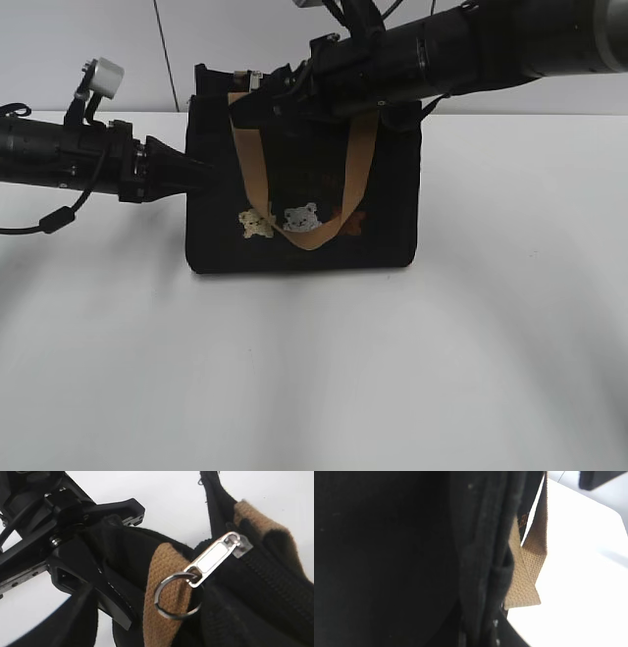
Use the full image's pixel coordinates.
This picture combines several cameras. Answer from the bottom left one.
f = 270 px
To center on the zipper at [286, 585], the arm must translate right.
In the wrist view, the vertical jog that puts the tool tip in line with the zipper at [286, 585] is 1.8 cm up.
